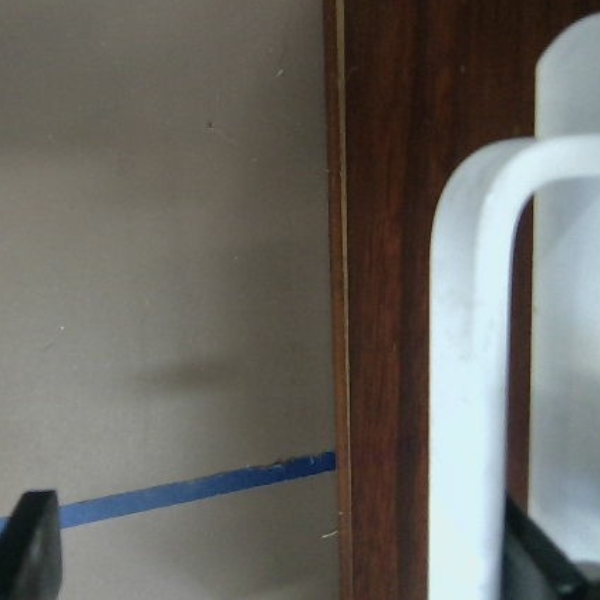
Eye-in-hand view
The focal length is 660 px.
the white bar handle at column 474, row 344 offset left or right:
Right: 0.04 m
